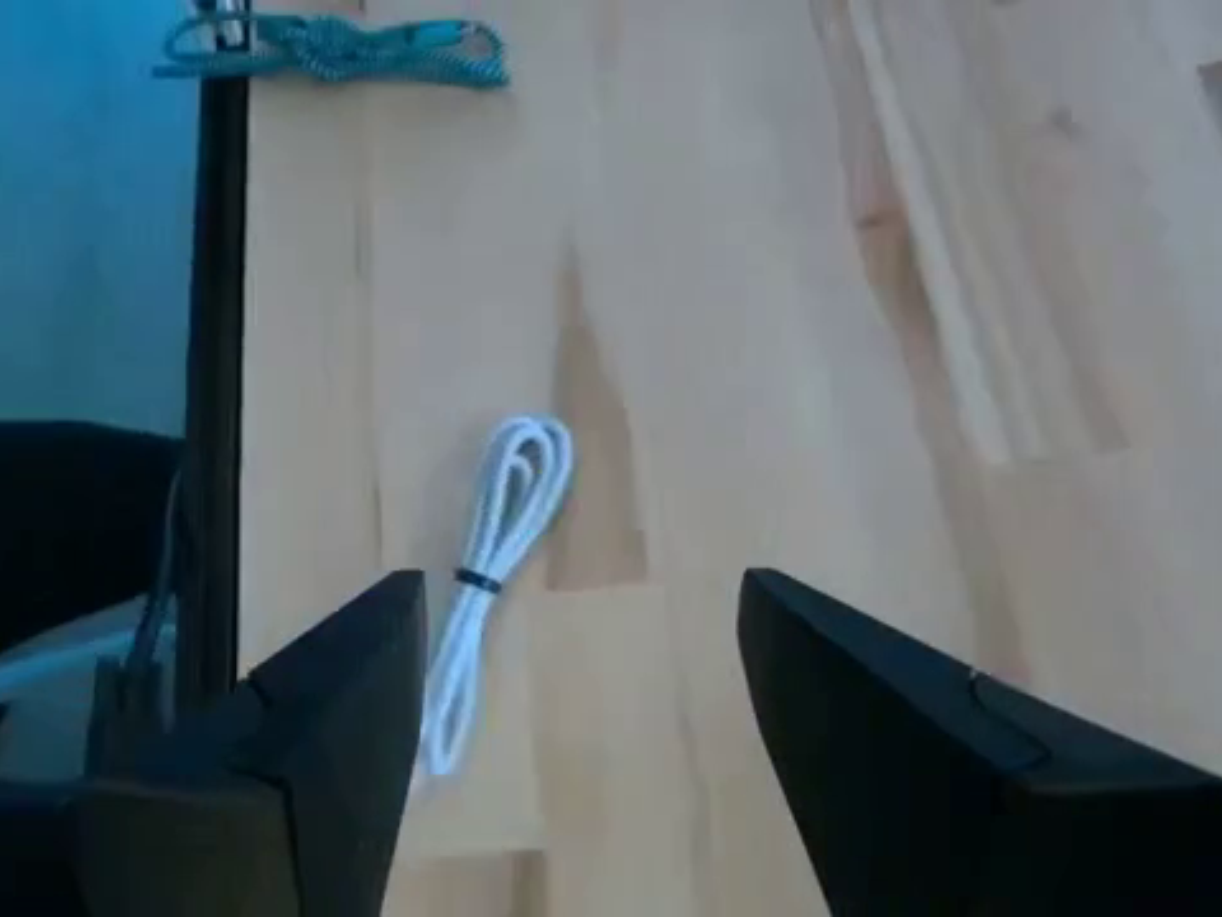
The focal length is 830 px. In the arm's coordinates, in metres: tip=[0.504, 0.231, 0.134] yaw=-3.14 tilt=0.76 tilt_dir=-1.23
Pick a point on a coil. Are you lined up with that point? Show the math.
Coil: pixel (490, 566)
Where the gripper would land if lowered straight down: (698, 682)
Gap right in the picture: about -0.056 m
Gap up in the picture: about 0.033 m
Picture right, in the arm's axes = (cos(yaw), sin(yaw)) = (cos(-3.14), sin(-3.14)) = (-1.000, -0.002)
Picture up, in the arm's axes = (-sin(yaw), cos(yaw)) = (0.002, -1.000)
Move = gap right * picture right + gap up * picture up = -0.056 * (-1.000, -0.002) + 0.033 * (0.002, -1.000) = (0.056, -0.033) m
Goal = tip + move = (0.504, 0.231) + (0.056, -0.033) = (0.560, 0.198) m
Length of the move = sqrt(0.056^2 + (-0.033)^2) = 0.065 m
Lined up (within 0.02 m)? 0.065 >= 0.02, so no
